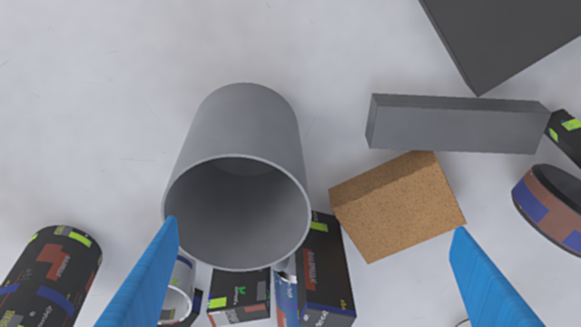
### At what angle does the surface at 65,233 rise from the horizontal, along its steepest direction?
90°

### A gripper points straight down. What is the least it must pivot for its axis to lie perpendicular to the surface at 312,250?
90°

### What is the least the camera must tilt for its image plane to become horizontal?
33°

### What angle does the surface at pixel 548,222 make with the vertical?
38°

